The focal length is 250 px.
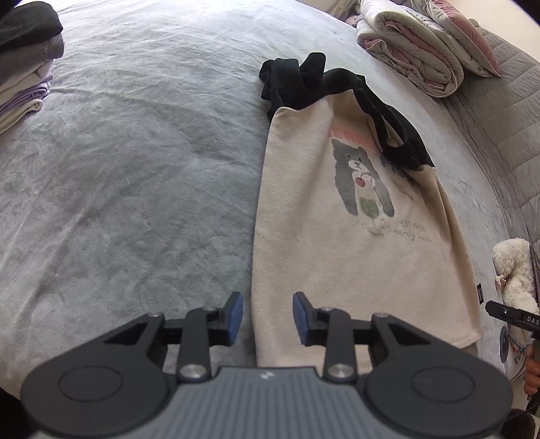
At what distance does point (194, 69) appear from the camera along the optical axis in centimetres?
29.7

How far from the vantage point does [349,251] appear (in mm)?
246

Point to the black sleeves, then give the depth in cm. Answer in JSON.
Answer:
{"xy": [304, 84], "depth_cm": 29.5}

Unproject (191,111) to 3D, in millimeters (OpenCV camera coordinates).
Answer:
(-85, -145, 254)

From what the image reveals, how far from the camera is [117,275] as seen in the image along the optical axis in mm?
159

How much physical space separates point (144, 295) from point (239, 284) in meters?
0.074

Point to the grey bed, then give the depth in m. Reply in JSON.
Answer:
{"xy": [135, 169], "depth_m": 0.198}

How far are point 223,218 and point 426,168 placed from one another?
331mm

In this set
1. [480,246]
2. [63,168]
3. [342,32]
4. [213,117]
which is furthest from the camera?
[342,32]

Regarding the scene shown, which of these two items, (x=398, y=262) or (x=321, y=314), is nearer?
(x=321, y=314)

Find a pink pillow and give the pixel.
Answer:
[462, 34]

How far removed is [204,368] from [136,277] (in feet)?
0.423

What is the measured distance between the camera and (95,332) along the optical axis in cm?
13.4

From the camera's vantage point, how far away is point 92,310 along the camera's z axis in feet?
0.458

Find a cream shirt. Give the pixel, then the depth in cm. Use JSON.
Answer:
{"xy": [354, 243], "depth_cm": 25.3}

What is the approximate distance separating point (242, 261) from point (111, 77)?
0.296 meters

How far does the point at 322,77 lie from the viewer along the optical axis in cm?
31.6

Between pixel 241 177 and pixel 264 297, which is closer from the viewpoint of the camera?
pixel 264 297

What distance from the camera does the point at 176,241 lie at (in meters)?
0.187

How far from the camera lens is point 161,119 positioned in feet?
0.766

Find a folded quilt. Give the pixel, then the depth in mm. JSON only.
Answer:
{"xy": [415, 57], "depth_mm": 725}

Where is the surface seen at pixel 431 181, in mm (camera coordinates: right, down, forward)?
(266, -91, 337)
